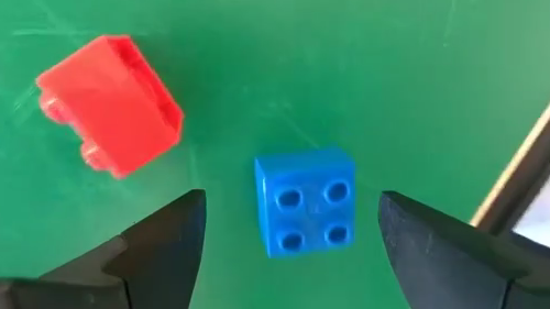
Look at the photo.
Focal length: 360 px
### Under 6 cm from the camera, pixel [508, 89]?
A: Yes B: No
B

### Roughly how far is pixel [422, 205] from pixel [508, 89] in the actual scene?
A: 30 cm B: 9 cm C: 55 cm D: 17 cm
B

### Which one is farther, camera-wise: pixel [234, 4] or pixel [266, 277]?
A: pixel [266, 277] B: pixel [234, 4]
A

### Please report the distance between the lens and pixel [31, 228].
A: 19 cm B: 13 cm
B

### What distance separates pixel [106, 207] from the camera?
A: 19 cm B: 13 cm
B

